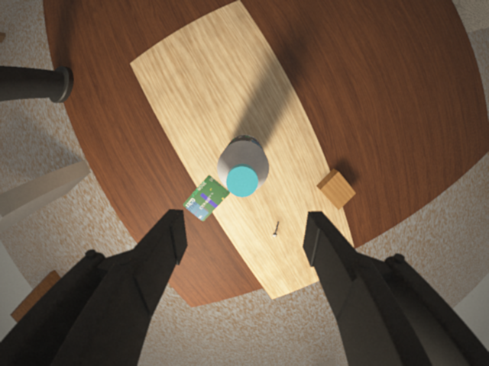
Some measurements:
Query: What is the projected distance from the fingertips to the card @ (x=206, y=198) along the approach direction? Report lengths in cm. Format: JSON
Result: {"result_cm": 27.5}
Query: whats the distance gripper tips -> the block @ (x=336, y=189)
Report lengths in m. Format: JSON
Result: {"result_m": 0.309}
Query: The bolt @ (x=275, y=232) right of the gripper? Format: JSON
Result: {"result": true}
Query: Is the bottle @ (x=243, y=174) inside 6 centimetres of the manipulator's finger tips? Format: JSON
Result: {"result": false}
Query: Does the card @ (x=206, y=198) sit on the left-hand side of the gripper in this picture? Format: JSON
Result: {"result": true}
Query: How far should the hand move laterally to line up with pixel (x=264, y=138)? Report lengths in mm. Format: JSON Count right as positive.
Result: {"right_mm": 33}
